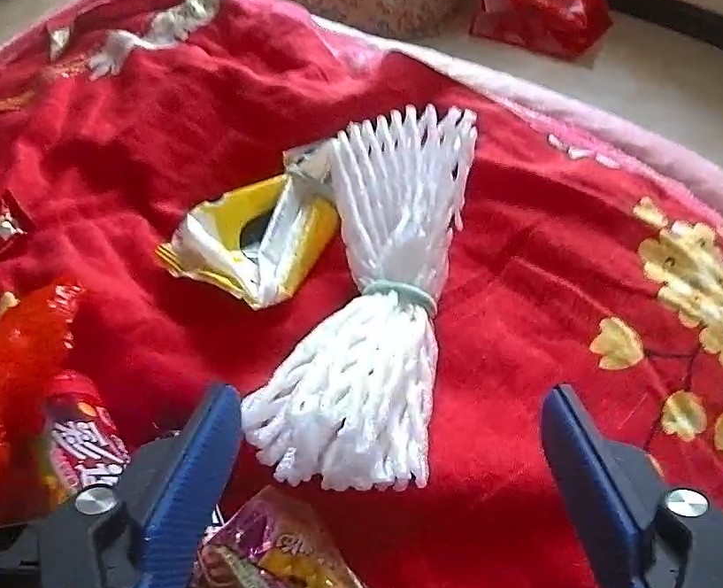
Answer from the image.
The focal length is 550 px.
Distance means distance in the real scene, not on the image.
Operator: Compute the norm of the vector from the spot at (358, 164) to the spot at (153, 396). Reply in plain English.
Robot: Looks like 11.4 centimeters.
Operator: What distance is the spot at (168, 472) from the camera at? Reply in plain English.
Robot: 8.6 centimeters.
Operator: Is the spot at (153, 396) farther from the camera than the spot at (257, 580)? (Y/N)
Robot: Y.
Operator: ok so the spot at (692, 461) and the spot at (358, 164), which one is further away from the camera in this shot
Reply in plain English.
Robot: I'd go with the spot at (358, 164).
